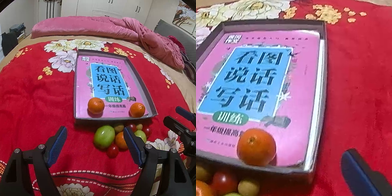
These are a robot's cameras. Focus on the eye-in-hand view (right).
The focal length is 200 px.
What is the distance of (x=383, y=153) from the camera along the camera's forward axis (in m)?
0.210

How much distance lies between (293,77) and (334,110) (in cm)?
8.7

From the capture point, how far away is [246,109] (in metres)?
0.266

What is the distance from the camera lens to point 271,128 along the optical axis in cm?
24.5

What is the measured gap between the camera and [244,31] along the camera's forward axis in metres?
0.417

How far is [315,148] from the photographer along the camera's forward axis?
0.627ft

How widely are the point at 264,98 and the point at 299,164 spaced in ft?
0.370

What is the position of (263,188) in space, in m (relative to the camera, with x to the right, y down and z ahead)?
(-0.030, 0.095, 0.195)

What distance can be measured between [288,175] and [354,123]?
111 mm

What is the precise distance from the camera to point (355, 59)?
0.327 metres

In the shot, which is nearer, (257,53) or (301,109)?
(301,109)

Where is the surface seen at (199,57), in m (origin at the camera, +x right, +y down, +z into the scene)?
(-0.176, -0.078, 0.341)

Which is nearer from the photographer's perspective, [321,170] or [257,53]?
[321,170]

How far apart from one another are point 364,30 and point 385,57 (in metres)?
0.091

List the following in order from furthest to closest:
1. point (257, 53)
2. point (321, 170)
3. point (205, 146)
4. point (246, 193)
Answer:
point (257, 53) > point (205, 146) > point (321, 170) > point (246, 193)

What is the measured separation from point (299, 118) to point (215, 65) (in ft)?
0.630

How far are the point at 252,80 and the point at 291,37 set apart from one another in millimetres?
139

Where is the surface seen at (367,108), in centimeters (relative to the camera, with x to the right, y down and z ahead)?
(10.0, 1.4, 25.8)

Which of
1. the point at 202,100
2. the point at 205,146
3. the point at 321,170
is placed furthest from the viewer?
the point at 202,100

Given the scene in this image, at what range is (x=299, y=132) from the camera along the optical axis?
0.240 metres

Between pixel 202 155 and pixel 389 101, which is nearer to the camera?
pixel 202 155

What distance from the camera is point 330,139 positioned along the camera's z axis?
0.753ft

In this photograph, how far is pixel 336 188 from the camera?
7.36 inches
